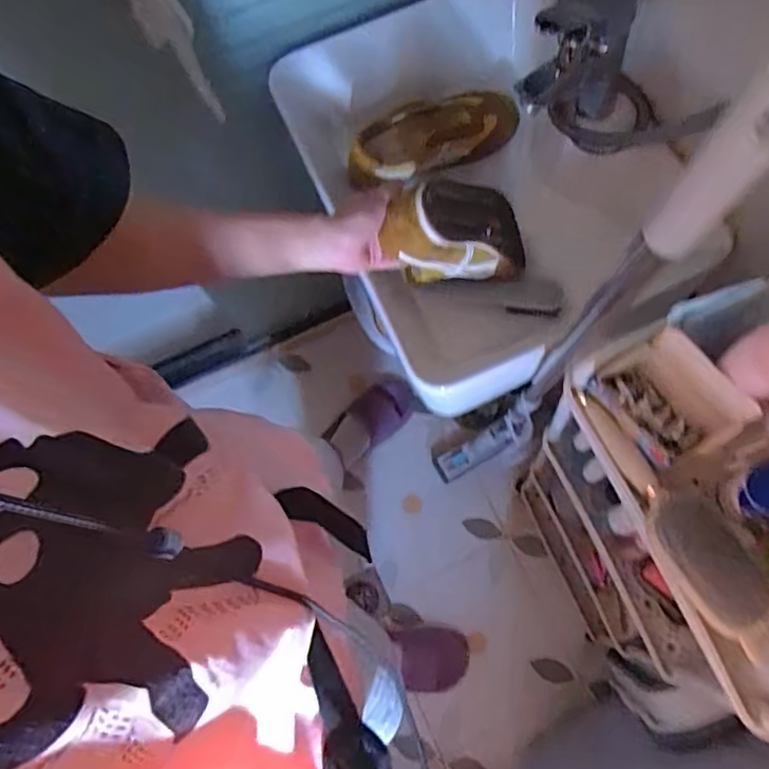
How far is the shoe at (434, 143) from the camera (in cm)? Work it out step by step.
Edge pixels: (348, 158), (518, 111)
True size parallel to the image plane ≈ 20.5 cm
Apparent size = √((518 − 348)² + (158 − 111)²) = 176 px
Focal length ≈ 620 px
Depth = focal length × true size / apparent size = 620 × 20.5 / 176 = 72.2 cm
